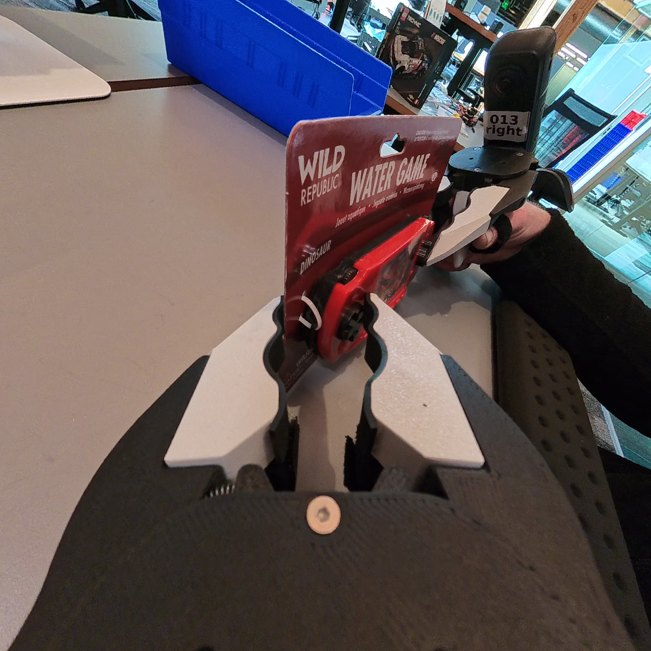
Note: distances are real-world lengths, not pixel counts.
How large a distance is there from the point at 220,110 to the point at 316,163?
38.8 centimetres

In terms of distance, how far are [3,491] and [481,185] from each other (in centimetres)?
37.6

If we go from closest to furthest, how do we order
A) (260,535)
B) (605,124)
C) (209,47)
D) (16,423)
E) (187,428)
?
(260,535) → (187,428) → (16,423) → (209,47) → (605,124)

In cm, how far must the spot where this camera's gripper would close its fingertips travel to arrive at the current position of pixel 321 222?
4.6

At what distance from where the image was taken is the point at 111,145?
253 millimetres

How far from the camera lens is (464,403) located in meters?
0.07

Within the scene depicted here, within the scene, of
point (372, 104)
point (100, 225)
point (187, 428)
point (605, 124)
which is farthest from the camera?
point (605, 124)

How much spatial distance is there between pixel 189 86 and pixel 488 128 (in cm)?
38.9

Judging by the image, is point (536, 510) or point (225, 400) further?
point (225, 400)

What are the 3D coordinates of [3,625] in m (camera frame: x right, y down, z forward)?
(-0.113, 0.105, 0.096)

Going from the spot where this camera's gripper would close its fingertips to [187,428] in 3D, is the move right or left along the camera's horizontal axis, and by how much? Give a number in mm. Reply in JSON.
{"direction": "left", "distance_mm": 35}

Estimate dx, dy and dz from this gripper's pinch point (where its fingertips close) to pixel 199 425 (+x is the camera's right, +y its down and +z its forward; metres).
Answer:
(-0.032, 0.041, -0.082)

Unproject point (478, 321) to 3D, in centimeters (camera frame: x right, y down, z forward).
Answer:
(18.0, -0.5, 32.1)

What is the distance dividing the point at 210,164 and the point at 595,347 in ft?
1.56

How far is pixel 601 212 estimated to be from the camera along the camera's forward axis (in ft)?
12.60

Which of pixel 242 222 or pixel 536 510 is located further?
pixel 242 222

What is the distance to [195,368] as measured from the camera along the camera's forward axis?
0.286ft

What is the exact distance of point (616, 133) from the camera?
129.51 inches

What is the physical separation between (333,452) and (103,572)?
0.14 meters

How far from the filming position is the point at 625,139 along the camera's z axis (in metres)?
2.94

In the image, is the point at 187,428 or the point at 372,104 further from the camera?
the point at 372,104

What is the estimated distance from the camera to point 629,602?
16.6cm

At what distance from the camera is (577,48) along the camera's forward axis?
418.1 cm

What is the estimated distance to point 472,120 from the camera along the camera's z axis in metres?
1.66

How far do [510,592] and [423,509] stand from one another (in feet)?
0.05

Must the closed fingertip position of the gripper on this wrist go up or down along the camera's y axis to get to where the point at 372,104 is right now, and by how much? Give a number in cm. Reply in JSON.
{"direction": "up", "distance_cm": 37.9}

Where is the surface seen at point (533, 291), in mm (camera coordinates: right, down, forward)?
(243, -40, 319)
